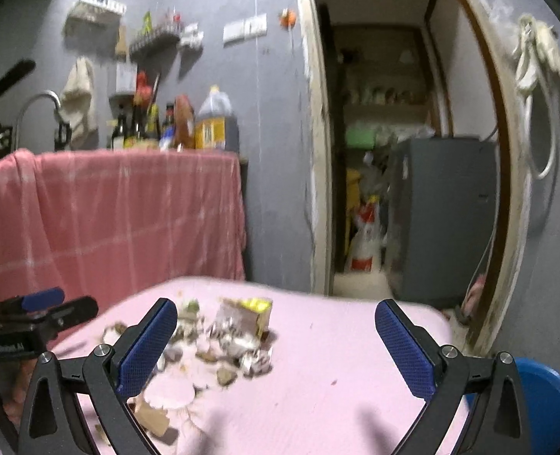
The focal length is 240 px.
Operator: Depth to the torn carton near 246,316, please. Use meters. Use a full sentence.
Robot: The range from the camera to the torn carton near 246,316 is 0.242 m.
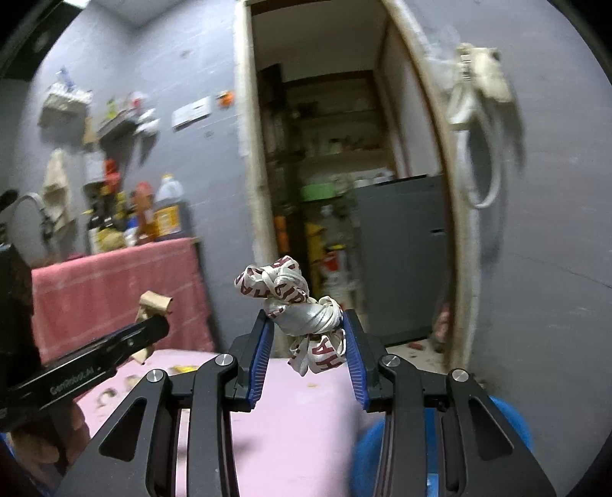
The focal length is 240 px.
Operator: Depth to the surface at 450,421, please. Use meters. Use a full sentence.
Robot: The range from the camera to the surface at 450,421 is 0.048 m.
